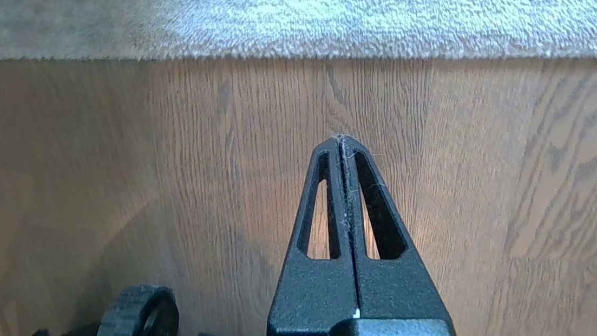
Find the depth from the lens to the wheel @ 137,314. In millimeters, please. about 501 millimeters
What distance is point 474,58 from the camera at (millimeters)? about 372 millimeters
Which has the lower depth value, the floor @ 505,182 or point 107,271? the floor @ 505,182
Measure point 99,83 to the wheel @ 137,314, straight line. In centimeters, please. about 32.5 centimeters
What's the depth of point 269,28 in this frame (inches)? about 15.5 inches
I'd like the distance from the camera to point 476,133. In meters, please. about 0.406 meters
